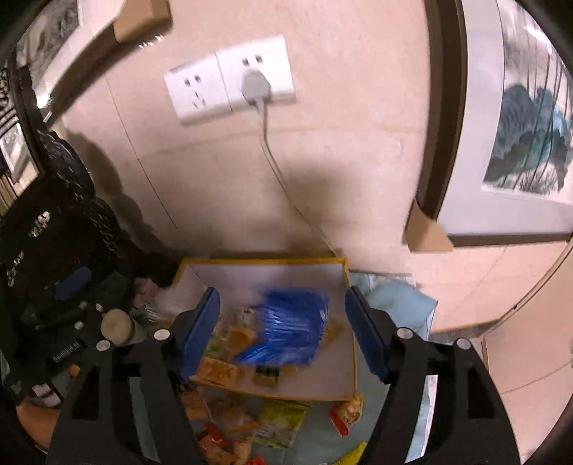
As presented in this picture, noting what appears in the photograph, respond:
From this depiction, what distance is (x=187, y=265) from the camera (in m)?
0.389

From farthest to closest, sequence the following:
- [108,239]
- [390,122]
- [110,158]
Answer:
1. [108,239]
2. [110,158]
3. [390,122]

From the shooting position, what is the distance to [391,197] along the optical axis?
1.045 feet

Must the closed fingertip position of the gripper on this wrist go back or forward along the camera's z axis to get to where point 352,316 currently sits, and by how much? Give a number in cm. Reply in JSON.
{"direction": "back", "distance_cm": 2.8}

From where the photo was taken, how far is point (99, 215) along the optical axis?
0.311 metres

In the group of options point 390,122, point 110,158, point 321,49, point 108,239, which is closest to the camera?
point 321,49

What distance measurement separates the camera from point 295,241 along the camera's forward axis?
40.7cm

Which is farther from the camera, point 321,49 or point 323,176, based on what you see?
point 323,176

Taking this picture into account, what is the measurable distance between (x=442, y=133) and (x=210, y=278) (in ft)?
1.525

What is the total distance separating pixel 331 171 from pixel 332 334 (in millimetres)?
278

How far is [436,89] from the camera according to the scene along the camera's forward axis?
0.596ft

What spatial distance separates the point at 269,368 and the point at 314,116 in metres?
0.359

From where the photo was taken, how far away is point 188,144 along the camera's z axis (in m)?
0.272

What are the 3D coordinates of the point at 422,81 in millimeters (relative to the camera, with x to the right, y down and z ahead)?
(170, -191, 181)

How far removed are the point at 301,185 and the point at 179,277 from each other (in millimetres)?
274

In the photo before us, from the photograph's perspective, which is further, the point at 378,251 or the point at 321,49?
the point at 378,251

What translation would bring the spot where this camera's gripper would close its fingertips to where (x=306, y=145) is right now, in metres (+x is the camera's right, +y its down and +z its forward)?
(0.026, -0.154, 0.140)

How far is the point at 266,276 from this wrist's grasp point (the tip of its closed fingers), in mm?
270

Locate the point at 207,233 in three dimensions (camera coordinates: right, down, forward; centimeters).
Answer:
(-15.3, -0.5, 41.4)

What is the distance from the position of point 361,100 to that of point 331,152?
0.276ft

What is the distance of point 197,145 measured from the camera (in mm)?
274

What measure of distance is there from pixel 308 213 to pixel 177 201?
9.09 inches

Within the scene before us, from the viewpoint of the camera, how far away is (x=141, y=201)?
1.173ft

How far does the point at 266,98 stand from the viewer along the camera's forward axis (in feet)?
0.725

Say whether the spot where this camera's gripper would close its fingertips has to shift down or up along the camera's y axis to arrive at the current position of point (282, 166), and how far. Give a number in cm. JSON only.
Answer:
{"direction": "up", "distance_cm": 13.3}

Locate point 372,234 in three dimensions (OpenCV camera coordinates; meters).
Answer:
(0.160, -0.002, 0.382)
